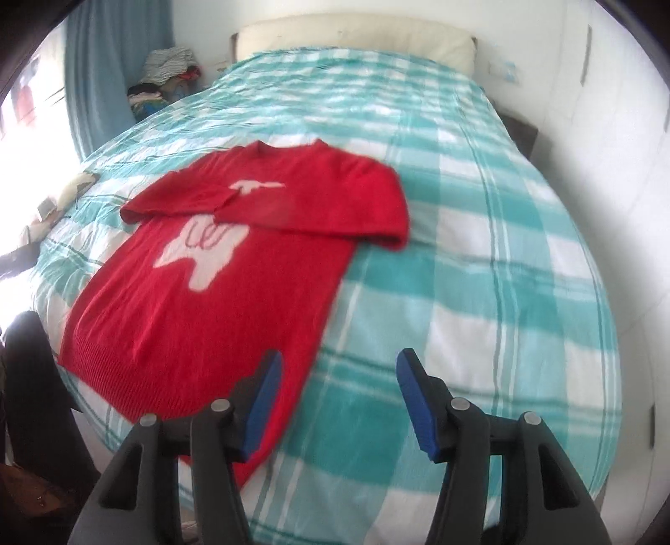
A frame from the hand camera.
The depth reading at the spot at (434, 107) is 68.6 centimeters.
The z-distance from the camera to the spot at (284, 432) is 16.7 centimeters.
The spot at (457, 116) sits 63.8 centimeters from the camera.
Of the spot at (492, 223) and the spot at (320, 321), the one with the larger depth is the spot at (492, 223).
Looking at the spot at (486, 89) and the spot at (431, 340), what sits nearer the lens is the spot at (431, 340).
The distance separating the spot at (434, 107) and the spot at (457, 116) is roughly 9.8 centimeters.
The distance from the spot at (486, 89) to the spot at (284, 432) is 200.4 centimeters.
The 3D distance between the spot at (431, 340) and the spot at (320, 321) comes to 9.7 centimeters.
